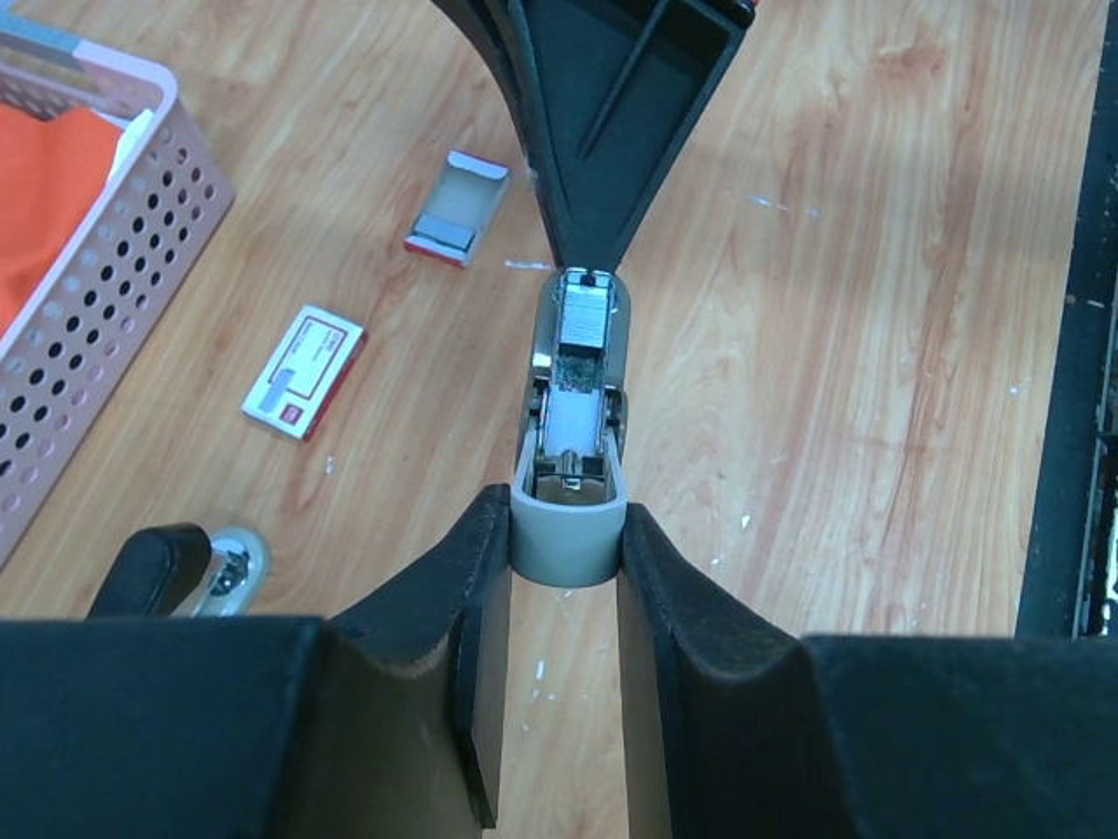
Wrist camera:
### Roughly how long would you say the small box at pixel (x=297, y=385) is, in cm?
6.7cm

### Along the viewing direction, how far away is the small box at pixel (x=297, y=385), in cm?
36.1cm

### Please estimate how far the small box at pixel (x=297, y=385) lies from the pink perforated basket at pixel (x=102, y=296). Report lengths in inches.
4.1in

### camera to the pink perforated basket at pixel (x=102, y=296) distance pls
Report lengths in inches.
13.3in

